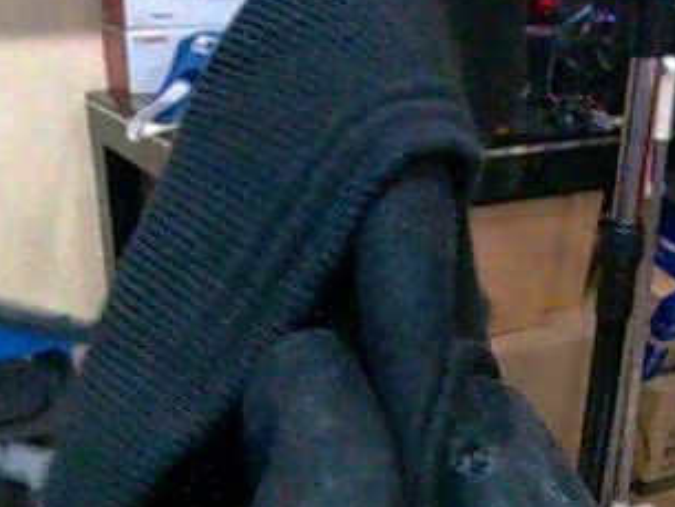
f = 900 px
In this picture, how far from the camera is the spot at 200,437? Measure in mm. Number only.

102

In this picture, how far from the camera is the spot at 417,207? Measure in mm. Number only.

95

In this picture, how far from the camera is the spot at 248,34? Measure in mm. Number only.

101

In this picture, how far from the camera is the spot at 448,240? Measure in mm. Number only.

96

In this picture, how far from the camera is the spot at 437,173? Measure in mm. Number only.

99

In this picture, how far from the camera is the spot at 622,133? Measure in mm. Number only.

742

